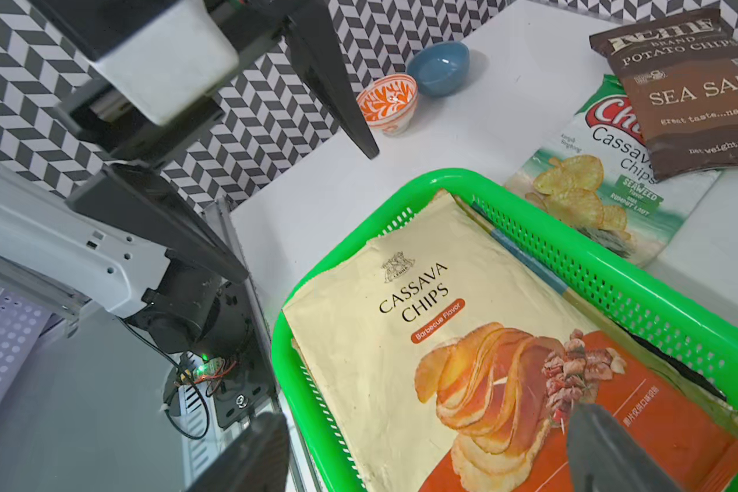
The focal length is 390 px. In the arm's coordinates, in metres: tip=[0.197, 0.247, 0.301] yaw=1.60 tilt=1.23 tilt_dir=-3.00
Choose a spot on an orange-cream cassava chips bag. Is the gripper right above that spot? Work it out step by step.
Orange-cream cassava chips bag: at (450, 347)
Going straight down, the gripper lands: below the picture
Gap right in the picture: about -0.026 m
Gap up in the picture: about 0.101 m
Picture right, in the arm's axes = (cos(yaw), sin(yaw)) = (cos(1.60), sin(1.60)) = (-0.029, 1.000)
Picture up, in the arm's axes = (-sin(yaw), cos(yaw)) = (-1.000, -0.029)
Move = gap right * picture right + gap up * picture up = -0.026 * (-0.029, 1.000) + 0.101 * (-1.000, -0.029) = (-0.100, -0.029) m
Goal = tip + move = (0.197, 0.247) + (-0.100, -0.029) = (0.097, 0.218) m
Length of the move = sqrt((-0.100)^2 + (-0.029)^2) = 0.104 m
Lined up (within 0.02 m)? 0.104 >= 0.02, so no
